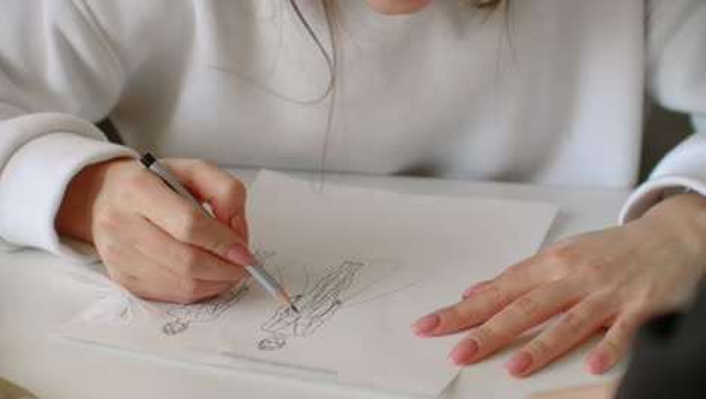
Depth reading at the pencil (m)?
Looks like 0.768 metres.

